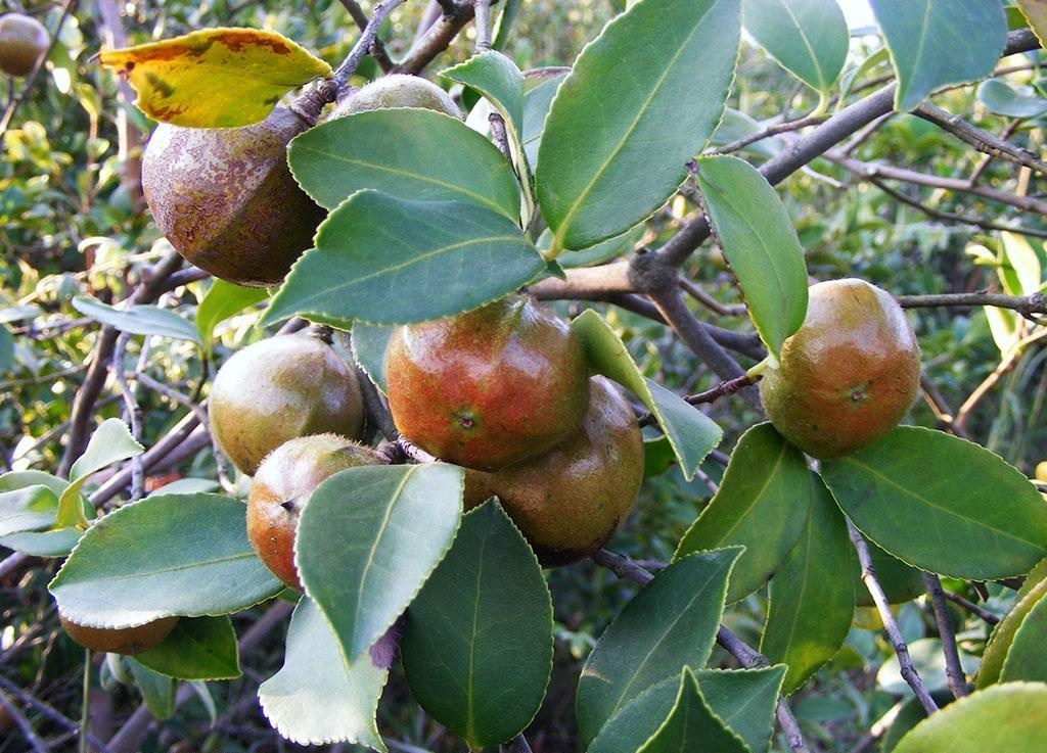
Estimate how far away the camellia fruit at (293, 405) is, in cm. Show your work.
Opposite edges: (210, 427), (357, 377)
Actual size ≈ 3.5 cm
Apparent size = √((357 - 210)² + (427 - 377)²) = 155 px
Focal length ≈ 1010 px
Depth = focal length · actual size / apparent size = 1010 · 3.5 / 155 = 22.8 cm
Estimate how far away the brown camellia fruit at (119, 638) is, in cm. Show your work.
Opposite edges: (61, 626), (176, 625)
Actual size ≈ 2.8 cm
Apparent size = √((176 - 61)² + (626 - 625)²) = 115 px
Depth = focal length · actual size / apparent size = 1010 · 2.8 / 115 = 24.6 cm
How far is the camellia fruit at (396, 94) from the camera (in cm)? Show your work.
Opposite edges: (331, 113), (461, 113)
Actual size ≈ 2.6 cm
Apparent size = 461 - 331 = 130 px
Depth = focal length · actual size / apparent size = 1010 · 2.6 / 130 = 20.2 cm
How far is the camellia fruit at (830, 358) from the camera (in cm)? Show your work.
Opposite edges: (840, 278), (839, 456)
Actual size ≈ 3.6 cm
Apparent size = √((840 - 839)² + (456 - 278)²) = 178 px
Depth = focal length · actual size / apparent size = 1010 · 3.6 / 178 = 20.4 cm
